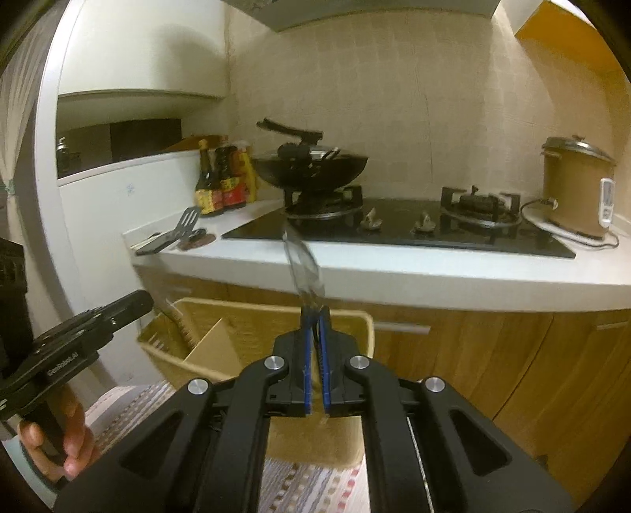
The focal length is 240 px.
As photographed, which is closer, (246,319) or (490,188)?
(246,319)

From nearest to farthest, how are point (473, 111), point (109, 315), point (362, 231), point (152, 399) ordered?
point (109, 315)
point (152, 399)
point (362, 231)
point (473, 111)

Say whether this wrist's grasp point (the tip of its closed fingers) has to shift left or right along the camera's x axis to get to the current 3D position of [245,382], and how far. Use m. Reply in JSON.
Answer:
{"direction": "left", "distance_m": 0.023}

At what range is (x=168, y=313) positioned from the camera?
19.6 cm

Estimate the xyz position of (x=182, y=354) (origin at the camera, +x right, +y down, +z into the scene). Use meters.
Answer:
(-0.124, 0.092, 0.191)

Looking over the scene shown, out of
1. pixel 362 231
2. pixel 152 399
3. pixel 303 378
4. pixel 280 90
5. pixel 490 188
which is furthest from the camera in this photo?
pixel 280 90

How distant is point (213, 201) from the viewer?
753 millimetres

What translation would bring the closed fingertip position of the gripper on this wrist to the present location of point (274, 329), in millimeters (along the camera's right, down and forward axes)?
(-33, 23, 63)

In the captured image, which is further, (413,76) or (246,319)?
(413,76)

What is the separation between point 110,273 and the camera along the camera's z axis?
1.678ft

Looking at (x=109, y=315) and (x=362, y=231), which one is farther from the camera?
(x=362, y=231)

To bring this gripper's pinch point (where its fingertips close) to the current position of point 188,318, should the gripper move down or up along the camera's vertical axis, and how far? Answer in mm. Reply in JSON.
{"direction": "down", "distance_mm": 24}

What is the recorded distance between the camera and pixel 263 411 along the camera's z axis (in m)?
0.059

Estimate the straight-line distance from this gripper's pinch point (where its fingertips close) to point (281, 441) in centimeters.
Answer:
11.9

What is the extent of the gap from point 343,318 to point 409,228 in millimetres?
317

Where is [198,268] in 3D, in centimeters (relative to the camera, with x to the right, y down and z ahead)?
(-22.6, 2.3, 43.9)

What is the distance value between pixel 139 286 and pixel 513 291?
88.6 cm

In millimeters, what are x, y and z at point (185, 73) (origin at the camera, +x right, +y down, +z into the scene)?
(-486, -692, 624)

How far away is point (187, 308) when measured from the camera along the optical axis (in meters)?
0.211

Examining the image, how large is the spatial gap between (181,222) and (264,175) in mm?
236

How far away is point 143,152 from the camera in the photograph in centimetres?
83.9

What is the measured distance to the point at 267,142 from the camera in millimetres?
903

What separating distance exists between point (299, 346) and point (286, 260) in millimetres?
276

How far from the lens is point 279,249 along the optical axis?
405 mm

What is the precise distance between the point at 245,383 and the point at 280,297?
33.2 cm

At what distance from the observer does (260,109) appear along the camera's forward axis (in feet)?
2.809

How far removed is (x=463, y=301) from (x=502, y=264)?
0.087 meters
